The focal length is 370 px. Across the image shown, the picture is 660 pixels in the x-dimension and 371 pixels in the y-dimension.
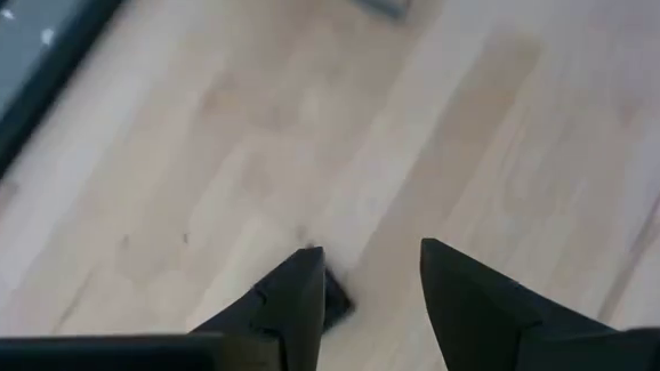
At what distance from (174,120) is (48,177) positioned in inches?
4.64

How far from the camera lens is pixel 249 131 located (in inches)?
12.52

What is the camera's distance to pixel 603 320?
28.6cm

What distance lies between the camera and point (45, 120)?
0.32 m

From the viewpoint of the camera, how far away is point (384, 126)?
1.030ft

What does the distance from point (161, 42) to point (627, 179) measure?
41.6cm

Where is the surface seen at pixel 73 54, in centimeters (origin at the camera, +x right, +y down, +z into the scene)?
(-22.6, -11.6, 32.6)

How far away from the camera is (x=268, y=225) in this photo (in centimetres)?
30.7

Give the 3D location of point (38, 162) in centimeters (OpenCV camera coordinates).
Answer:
(-25.2, -2.0, 32.0)

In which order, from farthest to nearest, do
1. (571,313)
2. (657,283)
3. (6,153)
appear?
(6,153), (657,283), (571,313)

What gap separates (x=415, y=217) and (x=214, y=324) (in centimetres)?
25.7

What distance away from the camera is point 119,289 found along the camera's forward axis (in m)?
0.30

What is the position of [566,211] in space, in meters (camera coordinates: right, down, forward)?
(0.194, 0.021, 0.298)

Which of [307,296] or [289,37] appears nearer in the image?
[307,296]

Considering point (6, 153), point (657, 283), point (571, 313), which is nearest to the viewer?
point (571, 313)

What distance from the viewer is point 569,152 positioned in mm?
304

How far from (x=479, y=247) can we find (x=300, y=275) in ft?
0.83

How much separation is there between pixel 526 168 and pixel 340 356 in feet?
0.71

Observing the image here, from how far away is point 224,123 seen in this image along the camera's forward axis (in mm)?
320

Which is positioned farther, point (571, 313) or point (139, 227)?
point (139, 227)

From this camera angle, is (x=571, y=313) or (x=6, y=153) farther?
(x=6, y=153)

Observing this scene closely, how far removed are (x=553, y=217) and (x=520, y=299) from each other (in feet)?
0.90

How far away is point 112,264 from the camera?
30.7 cm
